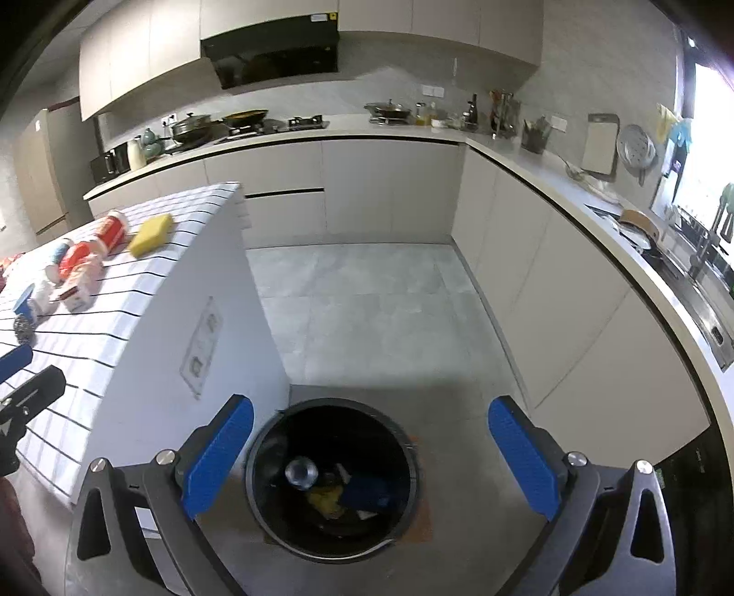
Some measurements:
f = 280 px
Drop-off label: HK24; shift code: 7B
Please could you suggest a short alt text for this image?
Robot gripper in a modern kitchen

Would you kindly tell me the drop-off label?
HK24

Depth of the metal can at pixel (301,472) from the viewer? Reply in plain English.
Maybe 1.3 ft.

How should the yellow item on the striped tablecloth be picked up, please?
Grip its sides gently and lift straight up

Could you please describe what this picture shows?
A robot gripper with blue pads is in a kitchen with pale cabinets, above a round black bin on the grey tiled floor, with a table of assorted items on the left and a sink on the right.

